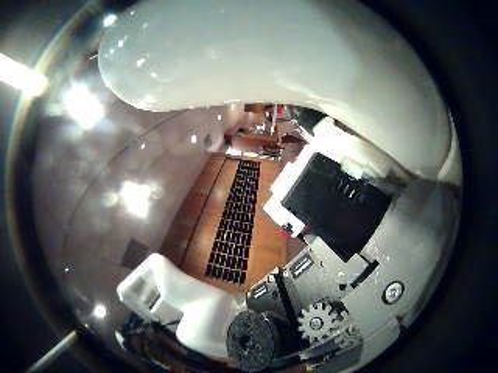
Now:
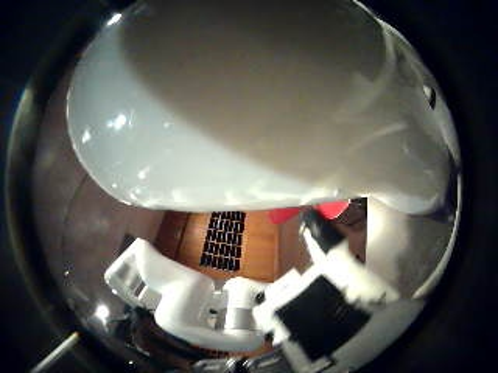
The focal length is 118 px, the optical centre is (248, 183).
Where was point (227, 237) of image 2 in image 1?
[234, 248]
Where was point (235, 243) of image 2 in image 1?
[242, 255]
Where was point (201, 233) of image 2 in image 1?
[208, 244]
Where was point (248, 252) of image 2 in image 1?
[254, 265]
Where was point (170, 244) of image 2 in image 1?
[175, 253]
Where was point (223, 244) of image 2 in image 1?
[229, 256]
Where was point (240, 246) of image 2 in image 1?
[246, 258]
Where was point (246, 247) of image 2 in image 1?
[253, 260]
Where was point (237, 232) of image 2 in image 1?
[244, 244]
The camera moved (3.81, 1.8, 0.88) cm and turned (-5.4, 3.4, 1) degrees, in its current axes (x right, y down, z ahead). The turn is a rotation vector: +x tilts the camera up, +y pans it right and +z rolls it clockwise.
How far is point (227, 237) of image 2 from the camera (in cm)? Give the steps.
Match in image 1: (234, 248)
Lens distortion: too large to triangulate
Estimated depth ≈ 273.7 cm
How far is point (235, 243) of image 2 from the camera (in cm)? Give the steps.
Match in image 1: (242, 255)
Lens distortion: too large to triangulate
Estimated depth ≈ 266.0 cm
